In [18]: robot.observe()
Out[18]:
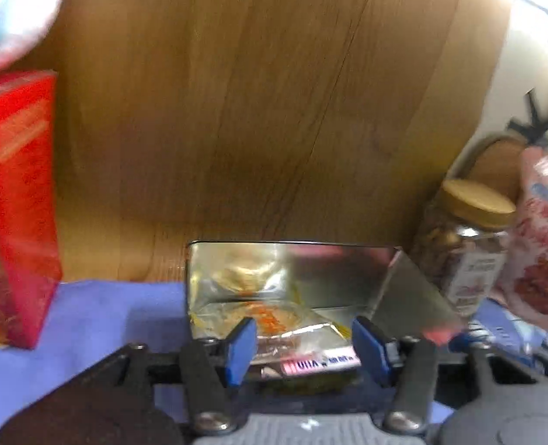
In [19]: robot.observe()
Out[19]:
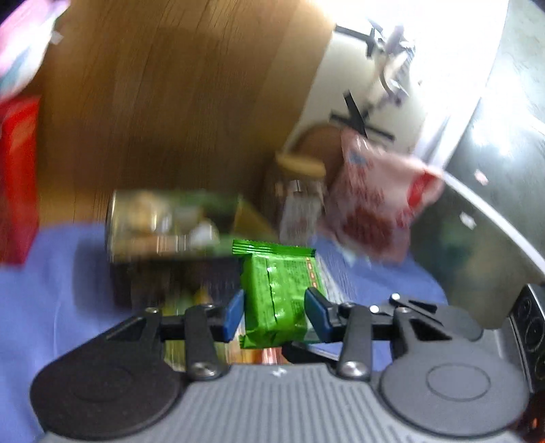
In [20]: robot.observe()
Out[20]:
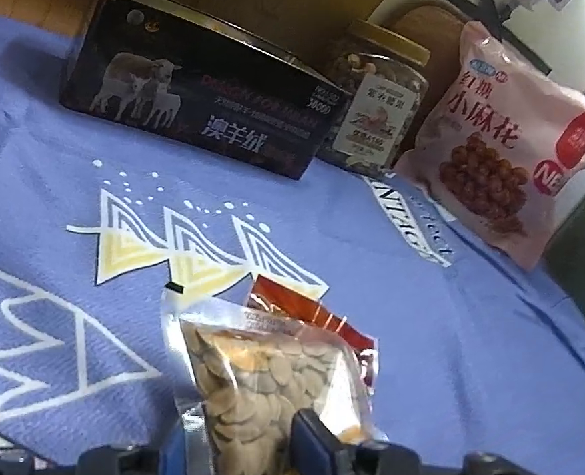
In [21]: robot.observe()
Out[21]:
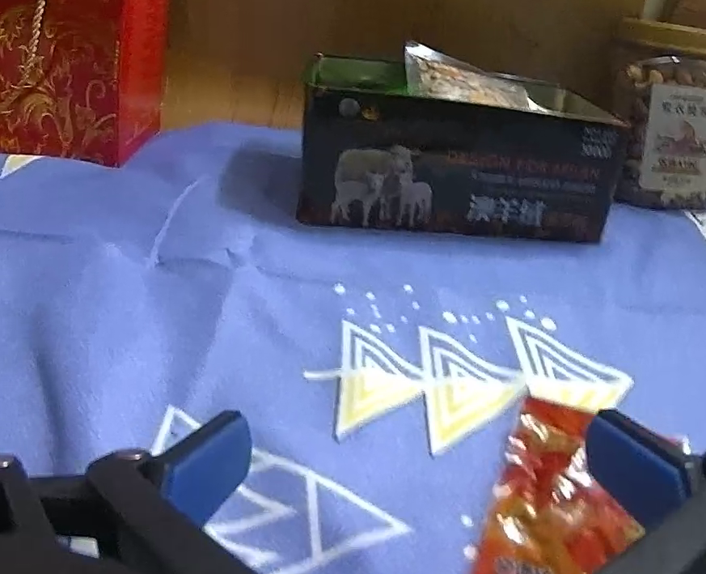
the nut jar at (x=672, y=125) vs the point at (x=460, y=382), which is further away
nut jar at (x=672, y=125)

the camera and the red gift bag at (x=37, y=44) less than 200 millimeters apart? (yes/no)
No

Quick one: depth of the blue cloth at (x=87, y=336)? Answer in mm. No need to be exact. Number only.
244

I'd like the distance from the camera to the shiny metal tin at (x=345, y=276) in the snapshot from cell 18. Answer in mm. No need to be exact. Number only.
303

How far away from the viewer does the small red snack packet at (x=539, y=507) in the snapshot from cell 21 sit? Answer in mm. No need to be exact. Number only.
190

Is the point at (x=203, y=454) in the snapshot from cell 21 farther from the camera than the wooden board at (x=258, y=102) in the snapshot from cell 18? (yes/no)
No

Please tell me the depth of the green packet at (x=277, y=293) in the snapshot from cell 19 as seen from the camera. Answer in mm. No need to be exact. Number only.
157

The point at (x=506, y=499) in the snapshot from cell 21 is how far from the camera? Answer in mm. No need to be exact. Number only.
194

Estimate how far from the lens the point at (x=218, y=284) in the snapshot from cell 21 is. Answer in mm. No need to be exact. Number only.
289

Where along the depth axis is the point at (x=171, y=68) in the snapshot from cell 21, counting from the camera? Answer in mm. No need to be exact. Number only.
492

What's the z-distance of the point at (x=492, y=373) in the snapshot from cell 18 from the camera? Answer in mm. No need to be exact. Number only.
70

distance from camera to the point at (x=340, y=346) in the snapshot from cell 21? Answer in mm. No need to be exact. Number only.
263

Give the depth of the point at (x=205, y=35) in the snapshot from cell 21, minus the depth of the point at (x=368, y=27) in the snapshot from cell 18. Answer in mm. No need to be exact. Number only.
250

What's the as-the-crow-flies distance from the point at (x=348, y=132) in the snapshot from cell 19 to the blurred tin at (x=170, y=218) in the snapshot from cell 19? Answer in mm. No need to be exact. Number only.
373

